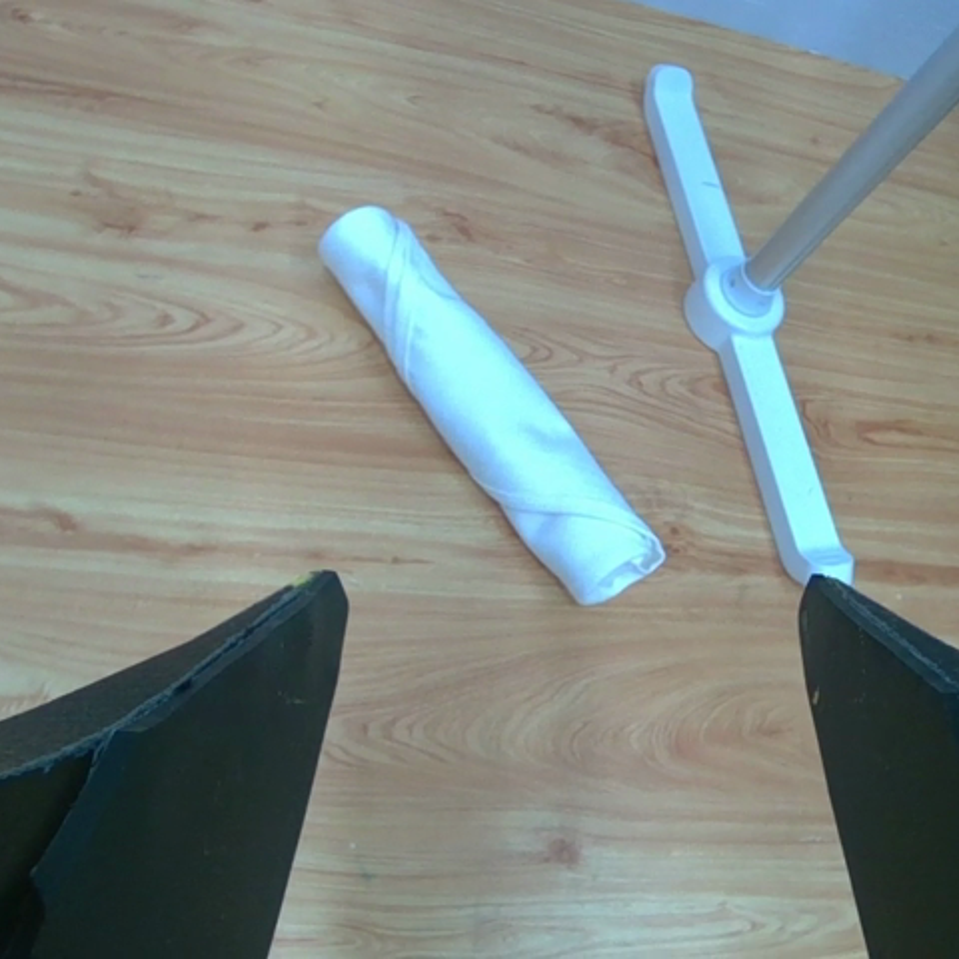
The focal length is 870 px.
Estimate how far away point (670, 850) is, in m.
0.41
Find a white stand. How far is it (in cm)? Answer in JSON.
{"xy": [732, 308], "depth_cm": 51.9}
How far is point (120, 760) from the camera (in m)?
0.08
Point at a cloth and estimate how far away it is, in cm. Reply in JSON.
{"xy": [518, 448], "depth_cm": 42.7}
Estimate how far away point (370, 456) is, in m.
0.44
